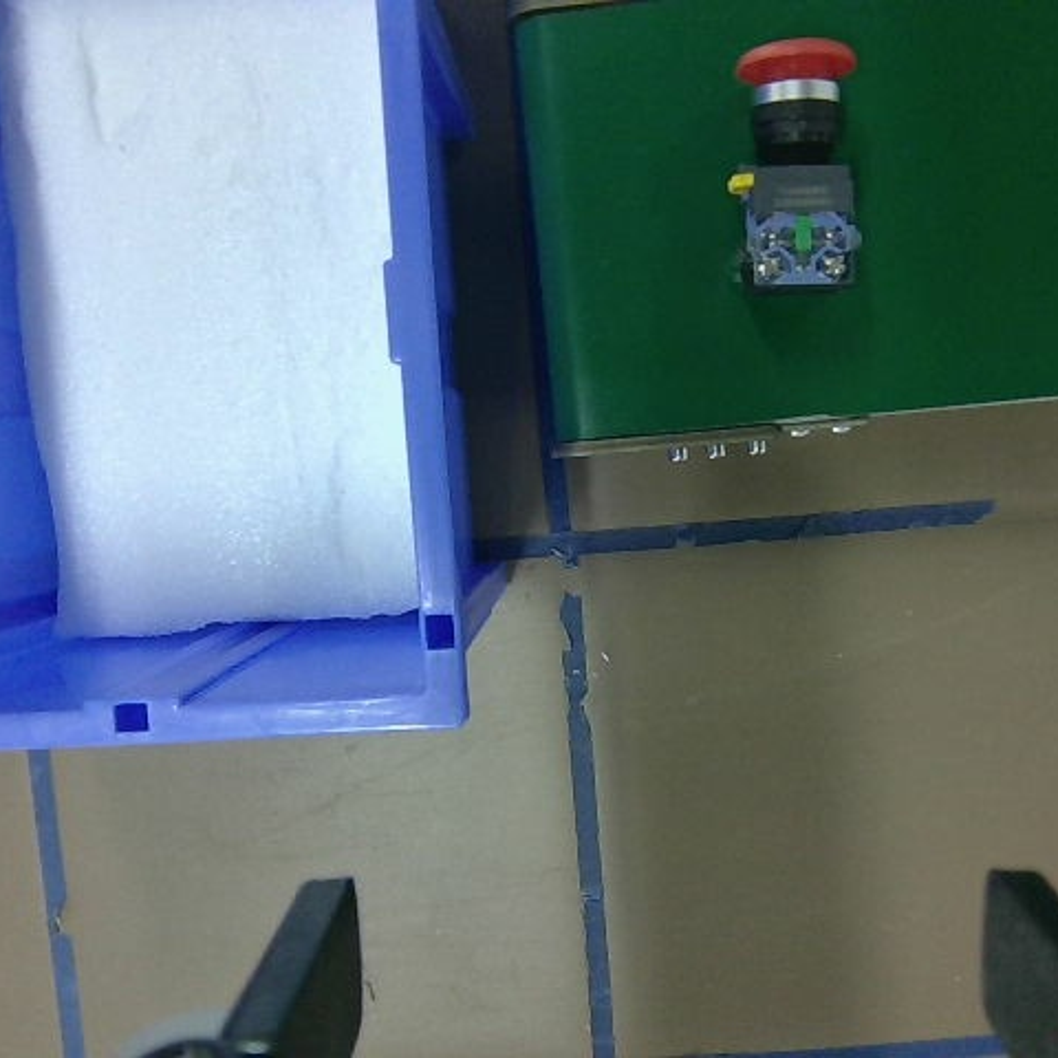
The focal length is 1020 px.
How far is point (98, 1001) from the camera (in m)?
0.46
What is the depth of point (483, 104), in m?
0.42
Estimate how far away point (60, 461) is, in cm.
40.6
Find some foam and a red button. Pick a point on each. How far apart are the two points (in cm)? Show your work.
Foam: pixel (197, 148), depth ≈ 39.8 cm
Red button: pixel (805, 56), depth ≈ 33.5 cm
Difference across the image ≈ 22.3 cm
Depth difference = 39.8 − 33.5 = 6.3 cm
Straight-line distance = √(difference across the image² + depth difference²) = √(22.3² + 6.3²) = 23.2 cm
